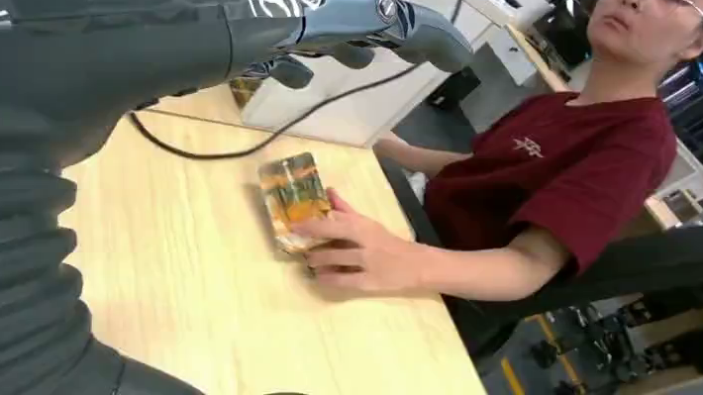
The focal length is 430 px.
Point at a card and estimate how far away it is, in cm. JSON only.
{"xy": [289, 179], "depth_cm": 37.9}
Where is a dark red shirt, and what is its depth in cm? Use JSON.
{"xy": [529, 179], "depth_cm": 64.8}
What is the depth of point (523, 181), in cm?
65.2
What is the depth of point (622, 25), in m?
0.607
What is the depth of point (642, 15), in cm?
58.8
